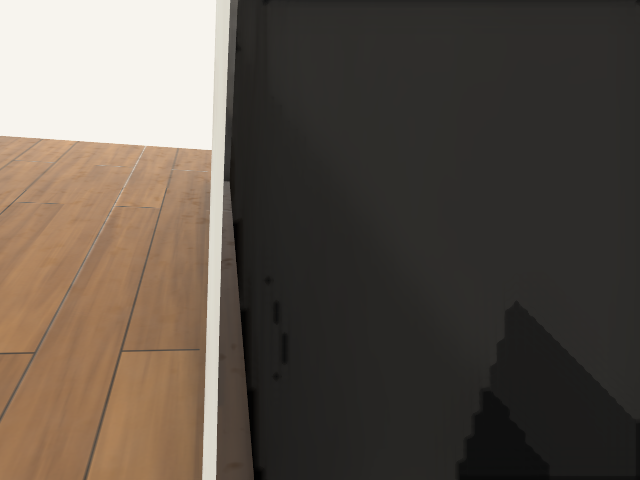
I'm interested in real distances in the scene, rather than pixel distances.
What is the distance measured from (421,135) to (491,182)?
0.042m

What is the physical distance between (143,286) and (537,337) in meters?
0.939

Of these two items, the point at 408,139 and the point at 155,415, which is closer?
the point at 408,139

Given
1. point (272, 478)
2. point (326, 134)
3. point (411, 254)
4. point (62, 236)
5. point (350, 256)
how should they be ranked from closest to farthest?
1. point (411, 254)
2. point (350, 256)
3. point (326, 134)
4. point (272, 478)
5. point (62, 236)

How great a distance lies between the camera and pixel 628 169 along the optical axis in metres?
0.073

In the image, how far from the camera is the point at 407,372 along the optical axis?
0.150 metres

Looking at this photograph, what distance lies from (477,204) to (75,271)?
39.50 inches

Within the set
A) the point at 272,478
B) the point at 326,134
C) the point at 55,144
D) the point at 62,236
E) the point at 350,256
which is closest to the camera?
the point at 350,256

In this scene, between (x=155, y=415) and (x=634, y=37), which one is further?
(x=155, y=415)

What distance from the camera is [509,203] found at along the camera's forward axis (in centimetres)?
10.1

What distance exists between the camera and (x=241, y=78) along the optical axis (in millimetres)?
1091

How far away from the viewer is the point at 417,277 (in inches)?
5.69

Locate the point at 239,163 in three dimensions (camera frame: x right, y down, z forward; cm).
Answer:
(-17.7, -16.8, 107.0)

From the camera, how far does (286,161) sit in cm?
40.3

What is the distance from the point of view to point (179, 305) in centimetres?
90.0

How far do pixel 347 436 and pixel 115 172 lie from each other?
1.529 m

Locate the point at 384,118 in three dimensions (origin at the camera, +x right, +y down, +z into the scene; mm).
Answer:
(23, -44, 176)

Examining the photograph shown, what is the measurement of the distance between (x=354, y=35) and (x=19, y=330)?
0.786m

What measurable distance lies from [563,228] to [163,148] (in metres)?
1.946

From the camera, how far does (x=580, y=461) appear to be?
0.080m

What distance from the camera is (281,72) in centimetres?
44.8

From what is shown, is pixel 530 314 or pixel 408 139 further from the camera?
pixel 408 139

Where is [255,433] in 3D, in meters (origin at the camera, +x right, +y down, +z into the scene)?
(-0.077, 0.230, 0.579)
